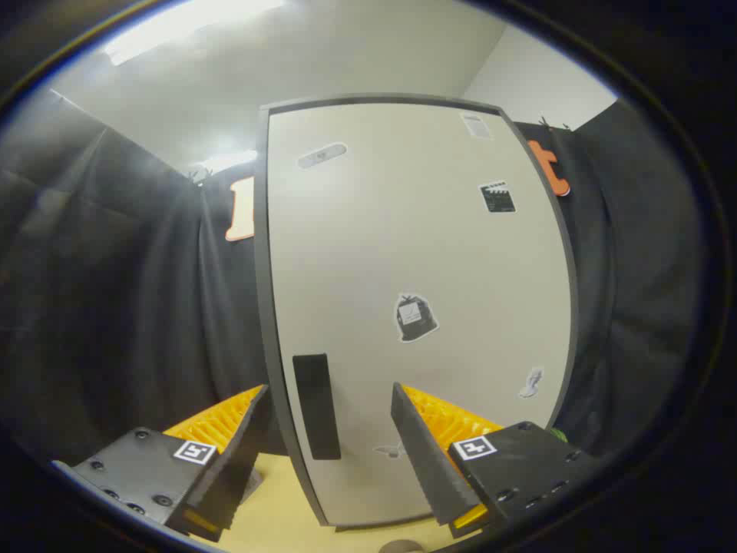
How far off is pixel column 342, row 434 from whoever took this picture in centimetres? 19.5cm
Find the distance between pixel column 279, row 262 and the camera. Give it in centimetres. 21.7cm
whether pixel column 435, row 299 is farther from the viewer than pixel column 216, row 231 no
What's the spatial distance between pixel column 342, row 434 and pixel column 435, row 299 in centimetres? 17.1cm
